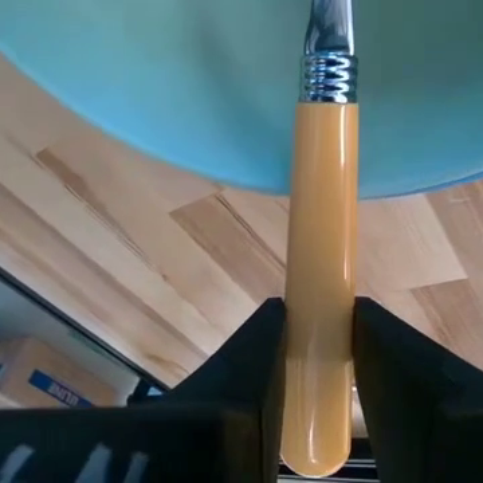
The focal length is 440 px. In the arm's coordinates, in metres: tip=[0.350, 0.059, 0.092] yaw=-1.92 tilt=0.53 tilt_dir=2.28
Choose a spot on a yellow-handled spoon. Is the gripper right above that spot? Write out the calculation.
Yellow-handled spoon: pixel (322, 208)
Where the gripper would land: (322, 316)
Offset right in the picture ≈ -0.004 m
Offset up in the picture ≈ 0.027 m
Picture right, in the arm's axes = (cos(yaw), sin(yaw)) = (cos(-1.92), sin(-1.92)) = (-0.342, -0.940)
Picture up, in the arm's axes = (-sin(yaw), cos(yaw)) = (0.940, -0.342)
Move = offset right × picture right + offset up × picture up = -0.004 × (-0.342, -0.940) + 0.027 × (0.940, -0.342) = (0.027, -0.005) m
Target = tip + move = (0.350, 0.059) + (0.027, -0.005) = (0.377, 0.054) m
Length of the move = √(0.027² + (-0.005)²) = 0.027 m
Lined up (within 0.02 m)? 0.027 ≥ 0.02, so no
